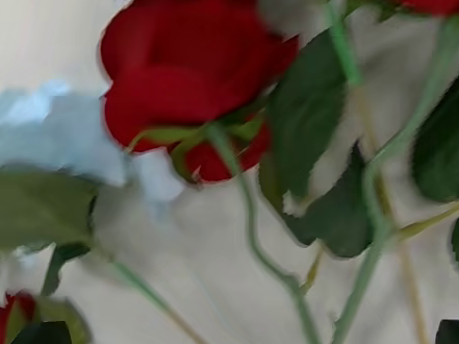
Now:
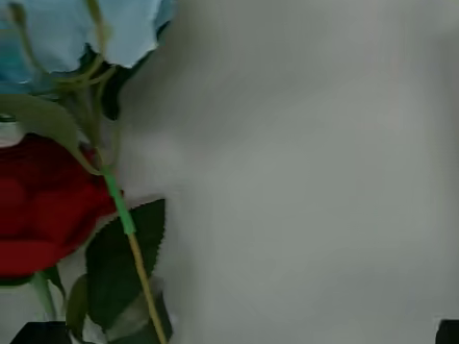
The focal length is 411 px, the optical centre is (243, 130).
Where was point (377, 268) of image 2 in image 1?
out of view
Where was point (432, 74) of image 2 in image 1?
out of view
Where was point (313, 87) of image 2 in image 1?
out of view
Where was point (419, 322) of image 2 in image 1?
out of view
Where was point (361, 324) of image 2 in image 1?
out of view
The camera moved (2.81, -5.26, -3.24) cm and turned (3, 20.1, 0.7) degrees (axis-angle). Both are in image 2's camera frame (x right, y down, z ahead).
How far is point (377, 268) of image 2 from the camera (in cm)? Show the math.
Match in image 1: out of view, so can't triangulate
Depth by eye ≈ 19.9 cm
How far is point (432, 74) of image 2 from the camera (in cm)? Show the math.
Match in image 1: out of view, so can't triangulate
Depth by eye ≈ 18.0 cm
